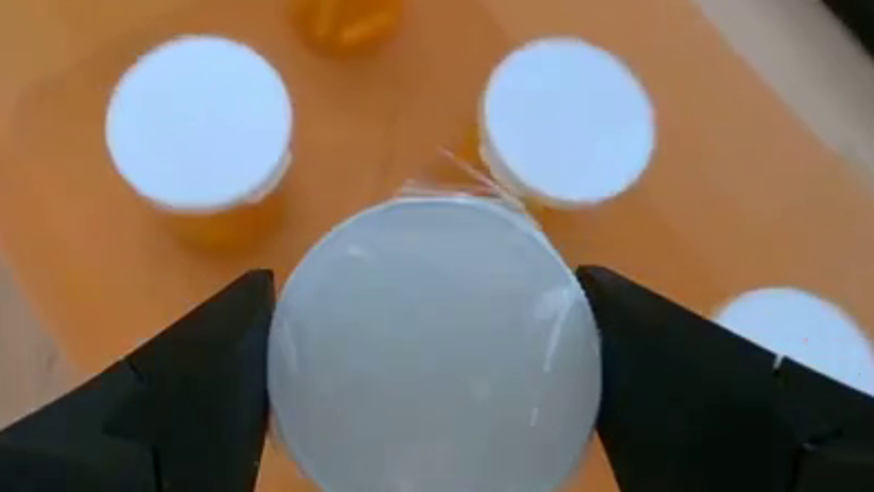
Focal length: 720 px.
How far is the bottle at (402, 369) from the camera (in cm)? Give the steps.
True size ≈ 4.3 cm
Edges: (268, 369), (601, 369)
Size in pixels = 601 − 268 = 333 px
Depth = focal length × true size ÷ size in pixels = 720 × 4.3 ÷ 333 = 9.3 cm
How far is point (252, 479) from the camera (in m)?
0.093
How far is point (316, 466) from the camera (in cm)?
8.9
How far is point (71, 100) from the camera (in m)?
0.241
